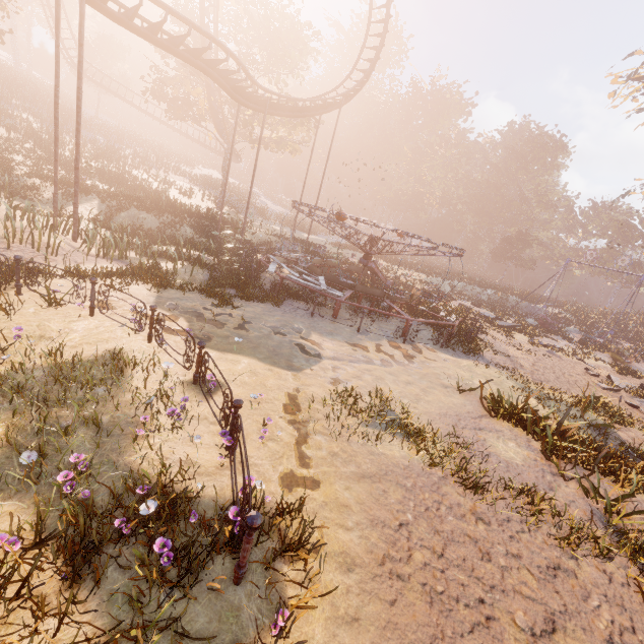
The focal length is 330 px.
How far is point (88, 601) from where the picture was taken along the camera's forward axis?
3094 mm

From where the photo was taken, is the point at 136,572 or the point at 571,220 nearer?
the point at 136,572

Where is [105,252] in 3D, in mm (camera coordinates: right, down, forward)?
(-9397, -3000, 14119)

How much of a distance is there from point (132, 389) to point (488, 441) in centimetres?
783

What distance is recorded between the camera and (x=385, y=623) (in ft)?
11.7

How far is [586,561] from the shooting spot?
510cm

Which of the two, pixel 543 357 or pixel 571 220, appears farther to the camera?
pixel 571 220

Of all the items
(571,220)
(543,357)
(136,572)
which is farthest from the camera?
(571,220)

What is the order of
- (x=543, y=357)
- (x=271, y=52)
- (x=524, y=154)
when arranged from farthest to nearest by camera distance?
(x=524, y=154) > (x=271, y=52) > (x=543, y=357)

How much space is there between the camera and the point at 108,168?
2760 cm

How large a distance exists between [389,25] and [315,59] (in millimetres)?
45656

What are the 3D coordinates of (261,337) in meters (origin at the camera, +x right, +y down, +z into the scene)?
(-1.86, 0.50, 10.02)

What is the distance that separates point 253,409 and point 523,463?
6.05 m

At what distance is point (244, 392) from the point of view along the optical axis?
7008mm

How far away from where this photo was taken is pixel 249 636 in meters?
3.16

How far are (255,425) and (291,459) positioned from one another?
3.26ft

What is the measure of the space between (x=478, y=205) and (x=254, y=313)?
63528 mm

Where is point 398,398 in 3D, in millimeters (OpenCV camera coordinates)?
(2049, 2057, 8671)

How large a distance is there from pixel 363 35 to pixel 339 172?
25.0 meters

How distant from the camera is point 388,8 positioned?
23571mm

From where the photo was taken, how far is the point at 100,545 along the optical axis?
3519 millimetres

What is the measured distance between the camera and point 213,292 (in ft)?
40.8

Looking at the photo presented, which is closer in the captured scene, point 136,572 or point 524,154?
point 136,572
